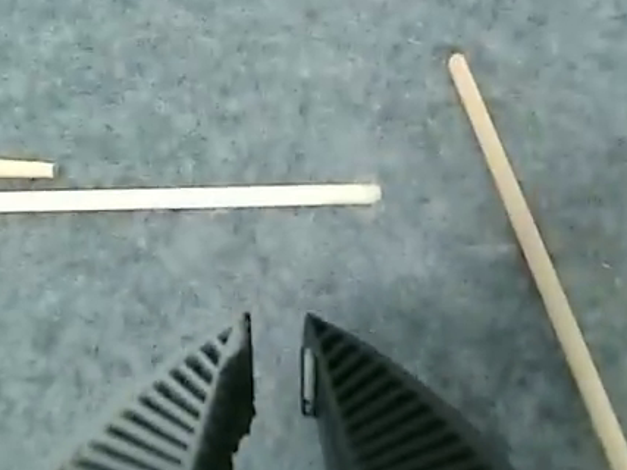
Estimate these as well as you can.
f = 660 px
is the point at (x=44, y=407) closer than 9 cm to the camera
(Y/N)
N

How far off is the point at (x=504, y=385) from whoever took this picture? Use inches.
7.2

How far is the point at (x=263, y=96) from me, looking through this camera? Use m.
0.208

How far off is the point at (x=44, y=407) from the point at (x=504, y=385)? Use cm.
12.4

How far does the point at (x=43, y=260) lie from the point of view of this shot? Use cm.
19.2

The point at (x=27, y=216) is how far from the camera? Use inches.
7.7

